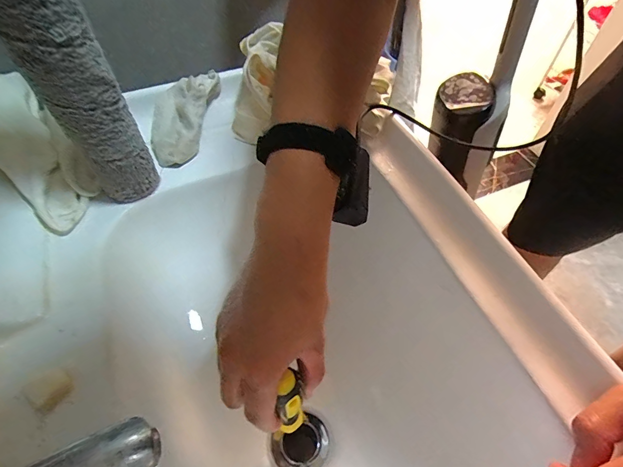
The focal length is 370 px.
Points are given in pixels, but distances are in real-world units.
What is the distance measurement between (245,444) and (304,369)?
5.21 inches

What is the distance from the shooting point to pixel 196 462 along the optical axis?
0.33 metres

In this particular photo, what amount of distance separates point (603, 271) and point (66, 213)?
1446 mm

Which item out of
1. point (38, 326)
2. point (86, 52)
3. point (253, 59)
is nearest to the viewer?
point (86, 52)

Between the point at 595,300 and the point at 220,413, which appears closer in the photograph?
the point at 220,413

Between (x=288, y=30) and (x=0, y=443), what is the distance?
380 mm

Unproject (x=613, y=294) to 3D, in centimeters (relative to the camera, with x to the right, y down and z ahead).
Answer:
(93.2, 18.8, 113.9)

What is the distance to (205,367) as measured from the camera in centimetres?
38.5

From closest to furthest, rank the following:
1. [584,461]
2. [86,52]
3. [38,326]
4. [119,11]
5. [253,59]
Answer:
[584,461] < [86,52] < [38,326] < [253,59] < [119,11]

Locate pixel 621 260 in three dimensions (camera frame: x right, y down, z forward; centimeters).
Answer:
(98.7, 8.5, 117.4)

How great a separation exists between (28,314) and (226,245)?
19.1 cm

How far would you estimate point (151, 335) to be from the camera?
1.192 ft

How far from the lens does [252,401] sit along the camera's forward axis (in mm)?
261

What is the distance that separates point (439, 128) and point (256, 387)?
0.66 meters

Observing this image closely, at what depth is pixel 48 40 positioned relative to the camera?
0.25 metres

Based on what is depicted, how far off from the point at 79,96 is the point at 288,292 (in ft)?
0.73

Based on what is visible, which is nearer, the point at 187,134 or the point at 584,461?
the point at 584,461

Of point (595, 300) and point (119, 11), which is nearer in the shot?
point (119, 11)

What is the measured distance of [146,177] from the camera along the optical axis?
14.82 inches

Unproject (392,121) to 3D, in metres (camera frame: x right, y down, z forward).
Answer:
(0.096, -0.133, 0.438)

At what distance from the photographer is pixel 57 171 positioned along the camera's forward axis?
0.38 meters

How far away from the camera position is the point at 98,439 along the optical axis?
16.3cm

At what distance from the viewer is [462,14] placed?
718 millimetres
